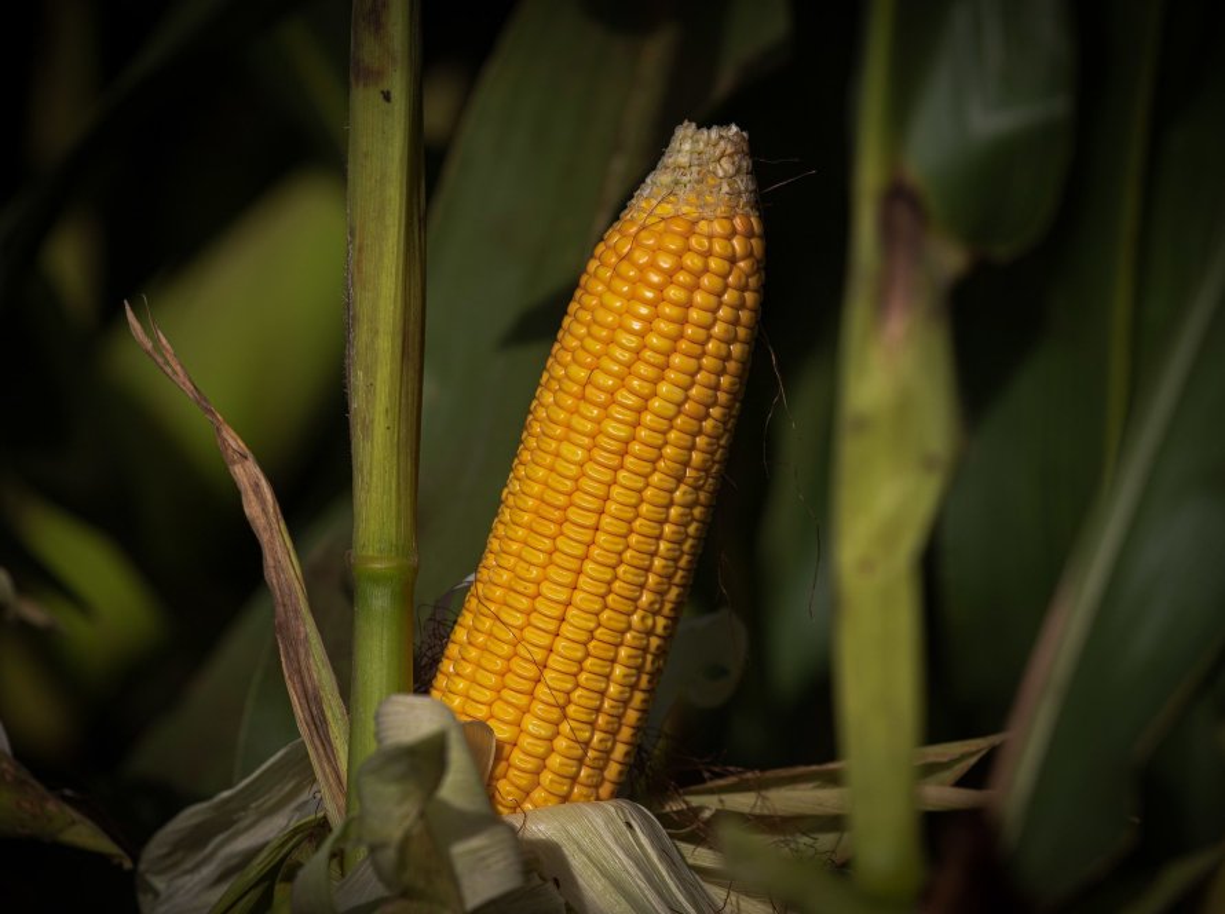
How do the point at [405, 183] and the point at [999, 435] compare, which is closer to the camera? Going with the point at [405, 183].
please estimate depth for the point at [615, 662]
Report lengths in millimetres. Depth: 405 mm.
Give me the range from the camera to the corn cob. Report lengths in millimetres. About 392 mm.
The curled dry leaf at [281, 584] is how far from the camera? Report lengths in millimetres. It's about 403 mm away.
